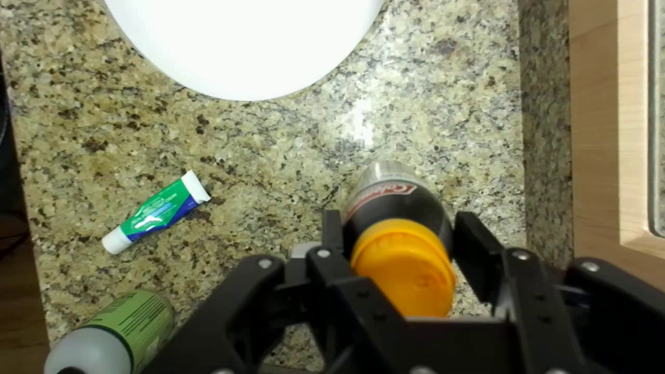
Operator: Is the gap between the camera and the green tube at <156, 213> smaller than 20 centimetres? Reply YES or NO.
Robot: NO
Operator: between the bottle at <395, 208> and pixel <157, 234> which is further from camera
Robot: pixel <157, 234>
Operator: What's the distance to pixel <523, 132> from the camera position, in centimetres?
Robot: 39.9 centimetres
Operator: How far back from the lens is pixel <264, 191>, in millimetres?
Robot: 413 millimetres
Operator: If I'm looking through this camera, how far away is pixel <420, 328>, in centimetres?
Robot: 9.2 centimetres
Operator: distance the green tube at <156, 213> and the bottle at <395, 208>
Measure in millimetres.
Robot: 325 millimetres
